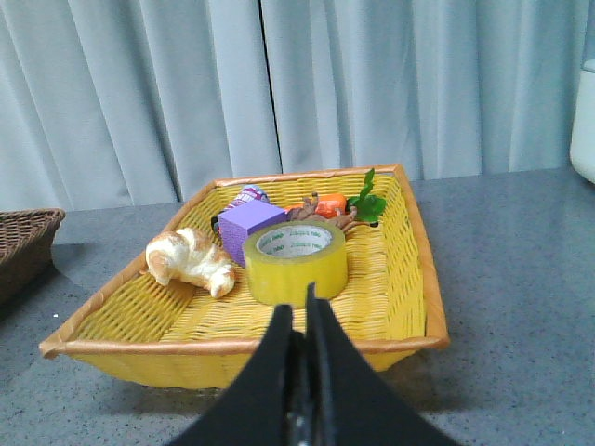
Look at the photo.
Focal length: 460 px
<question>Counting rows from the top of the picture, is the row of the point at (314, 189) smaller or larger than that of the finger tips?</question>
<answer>The row number is smaller for the point at (314, 189).</answer>
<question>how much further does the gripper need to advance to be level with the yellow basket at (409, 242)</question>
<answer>30.8 centimetres in the pointing direction.</answer>
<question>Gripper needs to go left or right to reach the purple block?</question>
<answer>Left, that's it.</answer>
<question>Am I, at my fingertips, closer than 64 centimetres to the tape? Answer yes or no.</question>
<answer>yes</answer>
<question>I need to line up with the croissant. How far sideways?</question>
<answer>11.6 centimetres left or so.</answer>
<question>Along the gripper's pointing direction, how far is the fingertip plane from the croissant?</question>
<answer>Approx. 33.9 centimetres.</answer>
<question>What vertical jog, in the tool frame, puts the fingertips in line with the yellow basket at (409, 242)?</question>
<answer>It's 11.1 centimetres down.</answer>
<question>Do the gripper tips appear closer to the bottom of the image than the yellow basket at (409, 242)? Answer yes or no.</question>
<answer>Yes.</answer>
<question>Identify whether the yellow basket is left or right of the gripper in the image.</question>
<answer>Right, judging by the image.</answer>
